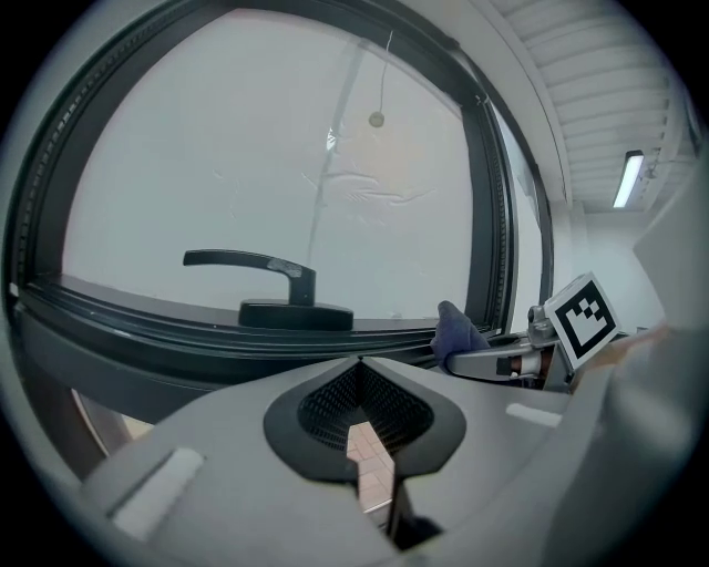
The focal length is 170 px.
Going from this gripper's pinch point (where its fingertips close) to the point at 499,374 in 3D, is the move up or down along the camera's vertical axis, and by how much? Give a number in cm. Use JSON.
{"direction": "down", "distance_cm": 4.3}

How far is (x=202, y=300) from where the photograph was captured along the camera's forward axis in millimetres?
150

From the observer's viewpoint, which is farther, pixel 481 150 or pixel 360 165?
pixel 481 150

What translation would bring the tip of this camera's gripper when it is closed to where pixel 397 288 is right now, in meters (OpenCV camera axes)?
(0.060, -0.039, 0.161)

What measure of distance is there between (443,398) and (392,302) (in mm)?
211

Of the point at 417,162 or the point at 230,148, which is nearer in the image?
the point at 230,148

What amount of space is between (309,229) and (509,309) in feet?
1.499

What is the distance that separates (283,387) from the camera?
68 mm

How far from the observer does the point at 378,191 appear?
0.244 m

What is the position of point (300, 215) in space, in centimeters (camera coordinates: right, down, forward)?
(-6.9, -8.0, 19.5)

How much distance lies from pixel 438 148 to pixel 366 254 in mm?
336

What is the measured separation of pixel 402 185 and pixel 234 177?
256 millimetres

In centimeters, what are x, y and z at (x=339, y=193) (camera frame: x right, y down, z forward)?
(-2.2, -12.0, 21.6)

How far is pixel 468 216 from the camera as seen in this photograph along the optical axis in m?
0.371

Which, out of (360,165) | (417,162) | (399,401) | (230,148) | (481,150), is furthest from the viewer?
(481,150)

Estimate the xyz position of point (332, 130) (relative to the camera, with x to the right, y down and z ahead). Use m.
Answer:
(-0.035, -0.228, 0.202)

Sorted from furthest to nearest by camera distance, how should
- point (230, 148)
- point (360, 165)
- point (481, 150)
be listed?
point (481, 150) > point (360, 165) > point (230, 148)

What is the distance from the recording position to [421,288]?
11.75 inches

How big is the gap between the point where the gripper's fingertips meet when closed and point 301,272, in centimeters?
9.5

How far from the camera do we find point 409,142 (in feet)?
0.887

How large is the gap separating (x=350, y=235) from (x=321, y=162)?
11.1 cm

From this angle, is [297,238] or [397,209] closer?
[297,238]

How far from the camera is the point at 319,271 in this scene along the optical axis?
211 mm

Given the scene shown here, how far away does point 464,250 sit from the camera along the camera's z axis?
364 millimetres

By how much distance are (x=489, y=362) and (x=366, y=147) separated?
1.101 feet

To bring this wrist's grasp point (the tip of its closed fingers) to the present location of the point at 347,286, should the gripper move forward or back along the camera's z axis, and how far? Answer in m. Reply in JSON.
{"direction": "forward", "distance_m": 0.120}

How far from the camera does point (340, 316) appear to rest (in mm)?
169
